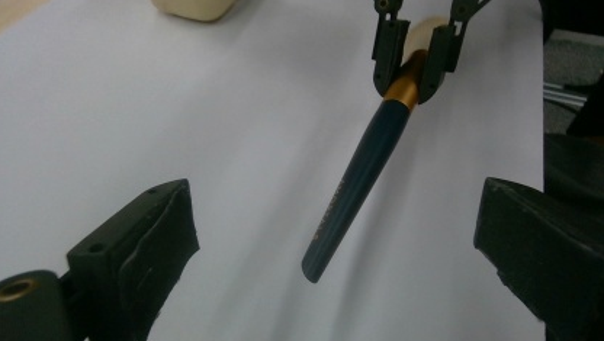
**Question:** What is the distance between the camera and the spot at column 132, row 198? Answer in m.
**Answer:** 0.212

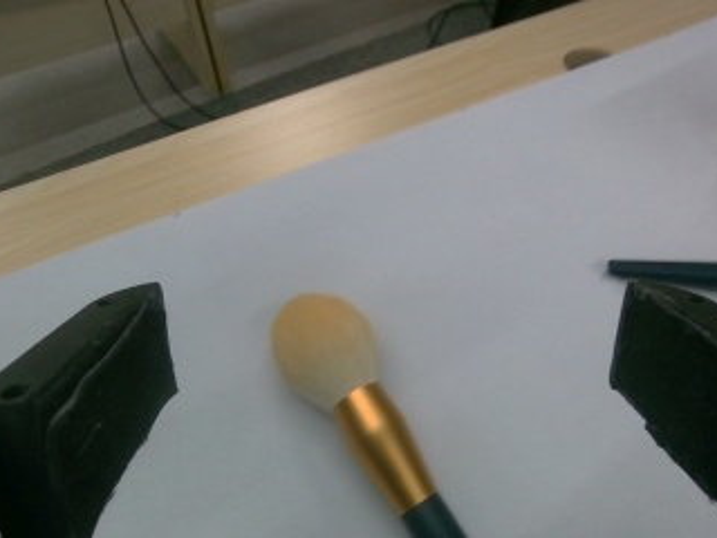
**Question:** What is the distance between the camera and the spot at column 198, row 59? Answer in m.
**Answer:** 1.345

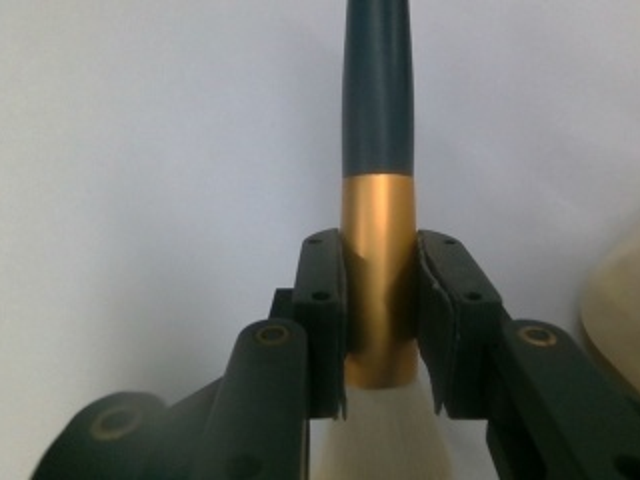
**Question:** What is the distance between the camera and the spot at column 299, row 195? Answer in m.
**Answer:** 0.170

